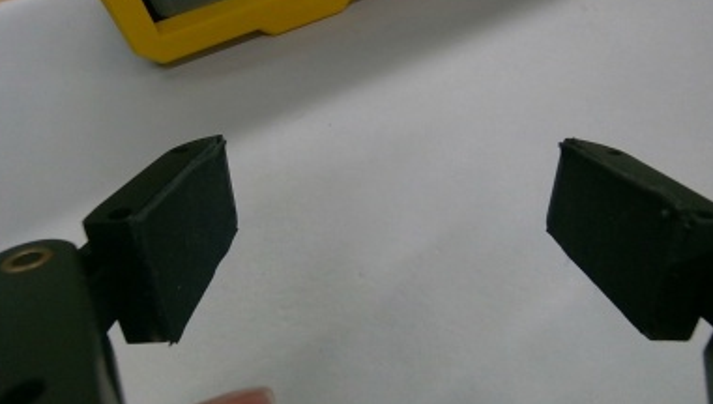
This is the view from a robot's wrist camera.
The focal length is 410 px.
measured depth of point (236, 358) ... 14.9 cm.
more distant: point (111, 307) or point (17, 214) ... Point (17, 214).
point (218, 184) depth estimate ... 9.6 cm.
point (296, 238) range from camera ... 17.4 cm.
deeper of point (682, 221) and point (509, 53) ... Point (509, 53).
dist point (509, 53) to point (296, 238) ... 16.6 cm.
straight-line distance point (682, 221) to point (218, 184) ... 9.2 cm.
